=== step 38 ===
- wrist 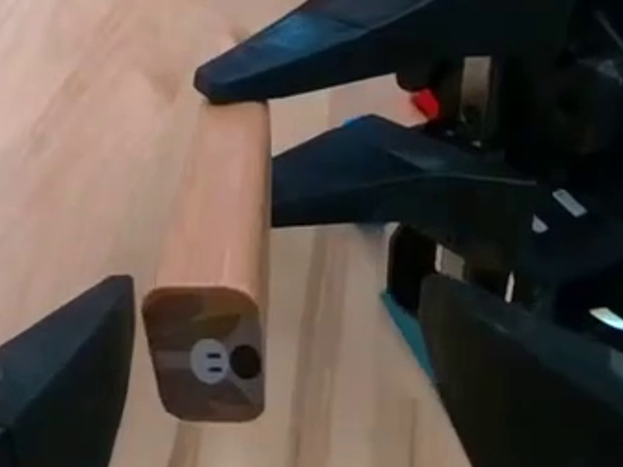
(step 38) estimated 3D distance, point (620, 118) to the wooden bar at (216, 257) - 4.5 inches
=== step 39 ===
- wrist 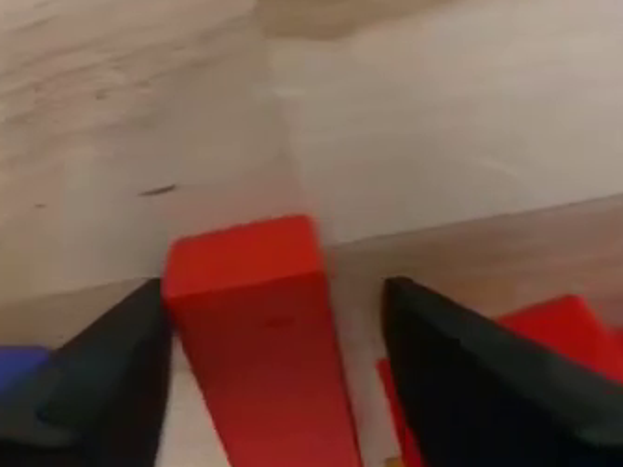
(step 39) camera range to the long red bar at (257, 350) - 3.9 inches
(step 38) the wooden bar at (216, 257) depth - 3.4 inches
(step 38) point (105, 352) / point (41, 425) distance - 0.9 inches
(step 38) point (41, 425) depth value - 2.5 inches
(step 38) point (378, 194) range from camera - 6.0 inches
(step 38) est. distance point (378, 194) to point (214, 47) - 8.2 inches
